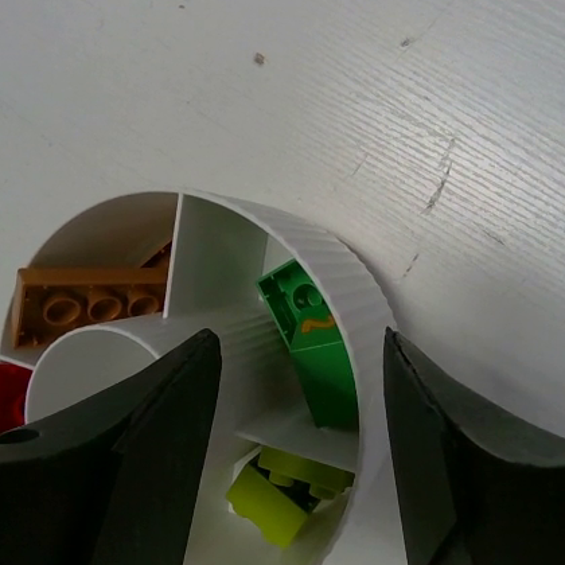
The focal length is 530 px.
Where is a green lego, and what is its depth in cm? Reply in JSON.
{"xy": [279, 511], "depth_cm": 20.4}
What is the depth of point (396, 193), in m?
0.242
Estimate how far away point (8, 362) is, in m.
0.200
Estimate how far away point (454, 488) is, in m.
0.074
